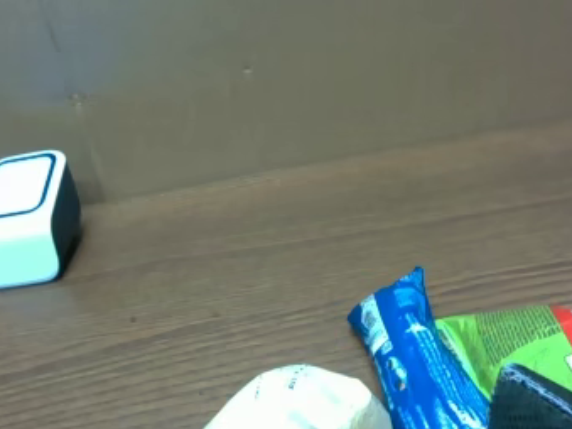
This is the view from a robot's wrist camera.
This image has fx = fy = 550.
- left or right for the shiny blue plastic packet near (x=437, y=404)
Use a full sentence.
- The shiny blue plastic packet near (x=437, y=404) lies to the gripper's right.
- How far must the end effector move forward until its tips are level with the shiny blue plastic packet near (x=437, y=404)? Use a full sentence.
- For the fingertips to be even with the shiny blue plastic packet near (x=437, y=404), the arm must advance 123 millimeters.
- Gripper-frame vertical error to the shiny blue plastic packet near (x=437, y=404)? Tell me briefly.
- Move the gripper 128 millimeters down.
